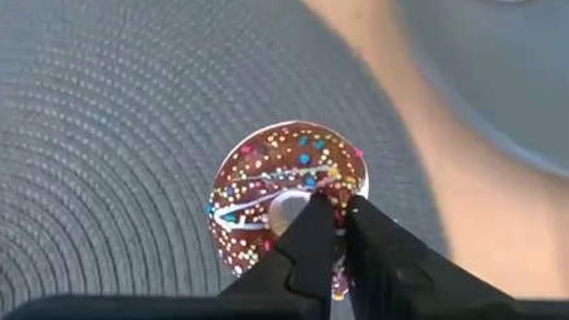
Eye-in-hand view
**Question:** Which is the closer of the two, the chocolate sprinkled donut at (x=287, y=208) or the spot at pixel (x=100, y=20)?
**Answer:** The chocolate sprinkled donut at (x=287, y=208) is the nearer one.

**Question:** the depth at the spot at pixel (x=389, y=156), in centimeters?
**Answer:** That's 16.9 centimeters.

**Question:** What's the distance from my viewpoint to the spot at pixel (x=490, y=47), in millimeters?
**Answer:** The depth is 180 millimeters.

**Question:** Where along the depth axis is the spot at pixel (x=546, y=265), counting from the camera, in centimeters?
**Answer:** Roughly 16.0 centimeters from the viewpoint.

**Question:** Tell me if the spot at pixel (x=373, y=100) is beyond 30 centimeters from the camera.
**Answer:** Nope.

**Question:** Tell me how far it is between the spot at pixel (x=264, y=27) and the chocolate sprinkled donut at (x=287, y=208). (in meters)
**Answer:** Best guess: 0.105 meters.

